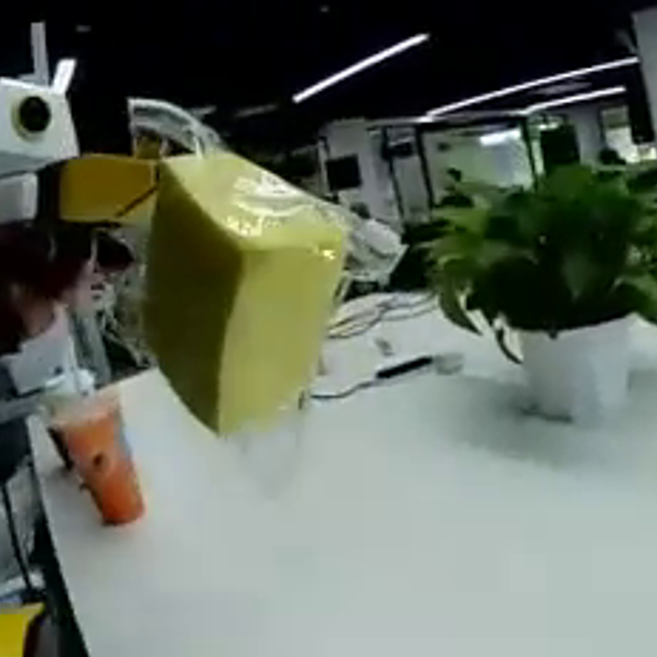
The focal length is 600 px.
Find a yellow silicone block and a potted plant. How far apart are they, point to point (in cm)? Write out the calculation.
Yellow silicone block: at (248, 251), depth ≈ 16.7 cm
Potted plant: at (564, 257), depth ≈ 65.4 cm
Offset across the image ≈ 23.0 cm
Depth offset = 65.4 - 16.7 = 48.7 cm
Total distance = √(offset across the image² + depth offset²) = √(23.0² + 48.7²) = 53.9 cm
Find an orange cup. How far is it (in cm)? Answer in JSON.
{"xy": [89, 428], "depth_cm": 66.0}
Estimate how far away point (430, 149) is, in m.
5.333
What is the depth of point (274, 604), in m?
0.509
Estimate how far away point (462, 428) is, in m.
0.814
